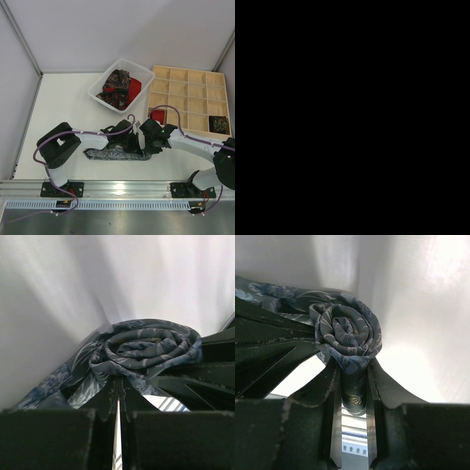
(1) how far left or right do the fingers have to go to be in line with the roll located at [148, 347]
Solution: 2.0 cm to the right.
